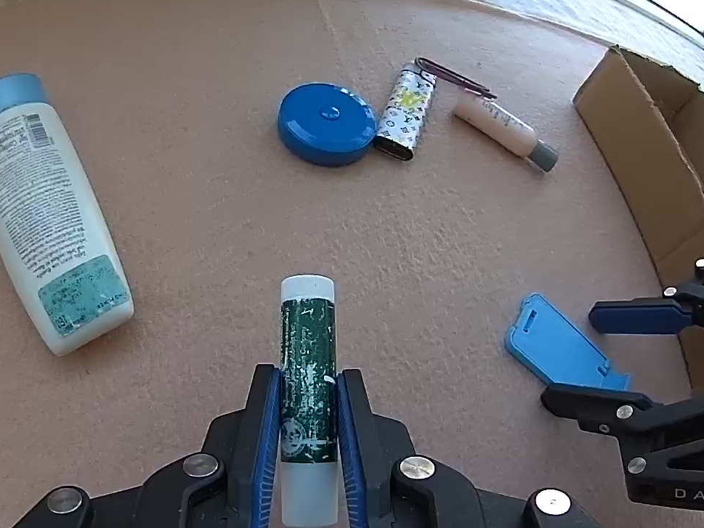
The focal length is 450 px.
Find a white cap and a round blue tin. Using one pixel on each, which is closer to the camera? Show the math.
White cap: pixel (308, 289), depth: about 12.5 cm
Round blue tin: pixel (325, 123), depth: about 21.4 cm
Comparison: 12.5 < 21.4
Closer to the camera: white cap
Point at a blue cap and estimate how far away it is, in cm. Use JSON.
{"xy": [10, 100], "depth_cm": 16.7}
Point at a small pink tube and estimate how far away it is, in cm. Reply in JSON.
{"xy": [506, 127], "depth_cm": 23.9}
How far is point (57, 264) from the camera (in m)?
0.146
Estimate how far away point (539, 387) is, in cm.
18.5
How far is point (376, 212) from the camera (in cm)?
21.1
